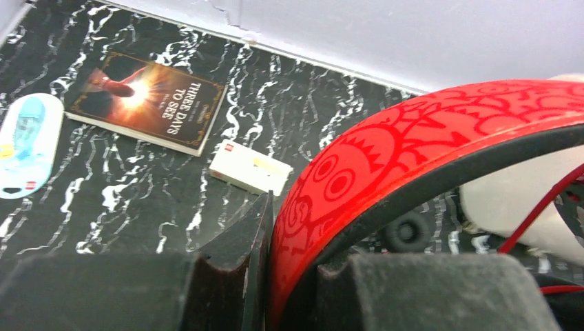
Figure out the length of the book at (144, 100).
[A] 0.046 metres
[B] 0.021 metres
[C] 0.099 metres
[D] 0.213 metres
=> D
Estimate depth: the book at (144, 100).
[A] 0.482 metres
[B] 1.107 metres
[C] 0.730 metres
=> A
